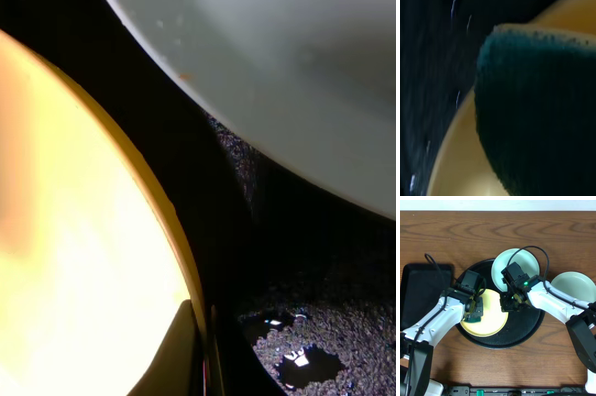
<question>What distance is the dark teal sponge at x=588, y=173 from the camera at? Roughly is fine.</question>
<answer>3 inches</answer>
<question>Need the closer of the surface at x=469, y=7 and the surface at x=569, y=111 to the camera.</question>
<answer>The surface at x=569, y=111</answer>
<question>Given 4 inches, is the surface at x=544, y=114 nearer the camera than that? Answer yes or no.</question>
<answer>Yes</answer>
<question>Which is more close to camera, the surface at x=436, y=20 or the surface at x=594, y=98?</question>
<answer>The surface at x=594, y=98</answer>
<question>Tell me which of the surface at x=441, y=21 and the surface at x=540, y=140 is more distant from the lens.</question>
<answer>The surface at x=441, y=21</answer>
